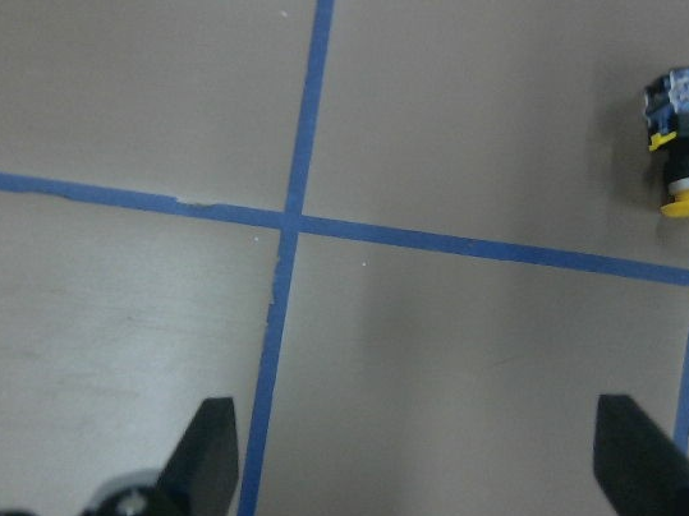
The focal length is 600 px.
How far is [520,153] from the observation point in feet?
1.005

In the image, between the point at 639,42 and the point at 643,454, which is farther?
the point at 639,42

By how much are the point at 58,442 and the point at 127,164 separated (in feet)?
0.462

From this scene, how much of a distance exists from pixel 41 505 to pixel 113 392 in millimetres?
64

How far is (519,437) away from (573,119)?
166 mm

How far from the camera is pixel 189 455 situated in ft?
0.393

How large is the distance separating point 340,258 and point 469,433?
0.110m

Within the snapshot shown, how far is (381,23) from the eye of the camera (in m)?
0.310

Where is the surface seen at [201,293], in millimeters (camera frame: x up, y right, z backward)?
(-18, -71, -300)

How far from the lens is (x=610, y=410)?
0.437 feet

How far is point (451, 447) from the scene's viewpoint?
296mm

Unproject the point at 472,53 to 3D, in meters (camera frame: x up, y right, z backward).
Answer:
(0.106, 0.066, -0.309)

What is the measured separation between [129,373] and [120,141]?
116 millimetres

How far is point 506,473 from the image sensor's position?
0.295 metres

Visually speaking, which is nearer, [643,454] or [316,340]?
[643,454]

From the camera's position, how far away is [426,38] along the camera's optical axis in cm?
31.0

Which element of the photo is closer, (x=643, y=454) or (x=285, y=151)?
(x=643, y=454)

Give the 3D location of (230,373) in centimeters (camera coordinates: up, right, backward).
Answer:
(-5.7, -5.6, -29.8)

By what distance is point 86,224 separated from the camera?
0.302 metres

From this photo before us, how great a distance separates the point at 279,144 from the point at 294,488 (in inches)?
6.76

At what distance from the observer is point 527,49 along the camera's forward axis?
0.310 m
